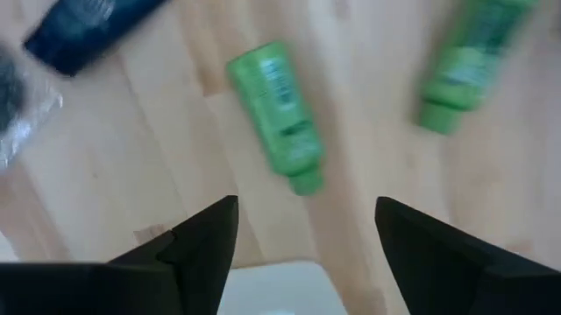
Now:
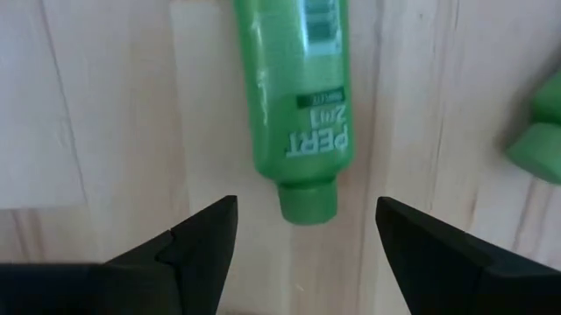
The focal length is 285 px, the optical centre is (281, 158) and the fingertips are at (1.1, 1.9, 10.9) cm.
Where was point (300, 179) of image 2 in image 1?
[298, 170]
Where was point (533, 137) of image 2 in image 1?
[431, 114]
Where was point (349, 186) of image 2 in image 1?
[327, 164]
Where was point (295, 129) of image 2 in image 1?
[286, 146]
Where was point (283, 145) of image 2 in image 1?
[282, 156]
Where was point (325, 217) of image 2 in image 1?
[319, 187]
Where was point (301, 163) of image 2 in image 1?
[295, 162]
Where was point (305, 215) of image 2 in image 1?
[306, 190]
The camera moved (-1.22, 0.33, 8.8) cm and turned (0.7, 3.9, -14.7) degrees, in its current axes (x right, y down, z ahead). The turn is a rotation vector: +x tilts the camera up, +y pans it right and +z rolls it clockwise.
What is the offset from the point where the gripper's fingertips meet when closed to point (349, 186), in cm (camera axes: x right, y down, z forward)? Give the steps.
Same point in image 1: (327, 164)
Lens distortion: small
With the camera's turn undone = (327, 164) rotated by (-0.7, -3.9, 14.7) degrees = (304, 176)
Disparity in x = 304 - 349 = -45 px
Pixels from centre = 304 - 281 = 23 px
Depth = (focal length · move right - pixels from centre · move ahead) / disparity = (285 · (-1.22) - 23 · 8.8) / (-45) = (-347.7 - 202.4) / (-45) = -550.1 / (-45) = 12.2 cm
Right of the camera = (x - centre x) · depth / focal length = (349 - 281) · 12.2 / 285 = 2.9 cm
Down from the camera = (y - centre y) · depth / focal length = (186 - 158) · 12.2 / 285 = 1.2 cm
From the fingertips = (right, down, depth) - fingertips = (2.9, 1.2, 12.2) - (1.1, 1.9, 10.9) = (1.8, -0.7, 1.3) cm
If I closed now, would that point be between the fingertips? maybe
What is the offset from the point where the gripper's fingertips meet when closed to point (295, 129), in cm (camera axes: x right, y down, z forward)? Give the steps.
Same point in image 1: (286, 146)
Lens distortion: small
With the camera's turn undone = (286, 146) rotated by (-0.7, -3.9, 14.7) degrees = (269, 149)
Disparity in x = 269 - 295 = -26 px
Pixels from centre = 269 - 281 = -12 px
Depth = (focal length · move right - pixels from centre · move ahead) / disparity = (285 · (-1.22) - (-12) · 8.8) / (-26) = (-347.7 - (-105.6)) / (-26) = -242.1 / (-26) = 9.3 cm
Right of the camera = (x - centre x) · depth / focal length = (295 - 281) · 9.3 / 285 = 0.5 cm
Down from the camera = (y - centre y) · depth / focal length = (129 - 158) · 9.3 / 285 = -0.9 cm
From the fingertips = (right, down, depth) - fingertips = (0.5, -0.9, 9.3) - (1.1, 1.9, 10.9) = (-0.6, -2.8, -1.6) cm
If I closed now, would that point be between the fingertips? no
